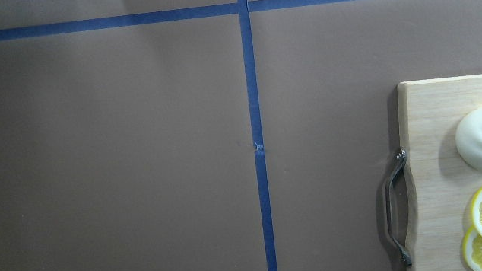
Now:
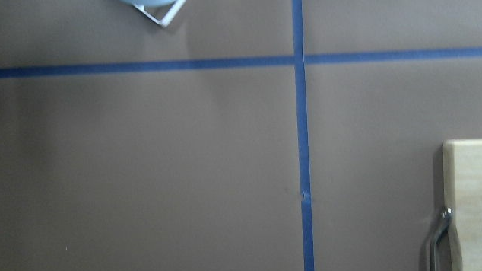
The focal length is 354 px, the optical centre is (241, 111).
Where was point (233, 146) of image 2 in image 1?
[180, 103]
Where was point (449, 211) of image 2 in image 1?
[403, 151]
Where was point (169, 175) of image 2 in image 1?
[117, 137]
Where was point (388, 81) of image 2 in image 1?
[337, 23]
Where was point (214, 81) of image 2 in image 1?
[154, 36]
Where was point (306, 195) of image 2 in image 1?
[259, 146]
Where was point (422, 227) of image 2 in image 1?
[378, 170]
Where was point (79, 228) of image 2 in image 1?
[32, 197]
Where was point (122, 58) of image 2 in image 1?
[55, 18]
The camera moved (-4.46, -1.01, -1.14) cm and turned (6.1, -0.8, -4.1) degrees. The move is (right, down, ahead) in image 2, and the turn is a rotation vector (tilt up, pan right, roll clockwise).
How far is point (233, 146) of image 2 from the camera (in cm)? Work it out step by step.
In image 1: (180, 103)
Lens distortion: small
Corrected for the turn = (180, 103) rotated by (-6.1, 0.8, 4.1) degrees = (184, 137)
Parallax in x = 184 − 233 = -49 px
Pixels from centre = 184 − 241 = -57 px
Depth = (focal length × move right − pixels from centre × move ahead) / parallax = (354 × (-4.46) − (-57) × (-1.14)) / (-49) = (-1578.84 − 64.98) / (-49) = -1643.82 / (-49) = 33.5 cm
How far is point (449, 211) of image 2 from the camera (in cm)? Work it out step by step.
In image 1: (403, 151)
Lens distortion: small
Corrected for the turn = (403, 151) rotated by (-6.1, 0.8, 4.1) degrees = (408, 202)
Parallax in x = 408 − 449 = -41 px
Pixels from centre = 408 − 241 = 167 px
Depth = (focal length × move right − pixels from centre × move ahead) / parallax = (354 × (-4.46) − 167 × (-1.14)) / (-41) = (-1578.84 − (-190.38)) / (-41) = -1388.46 / (-41) = 33.9 cm
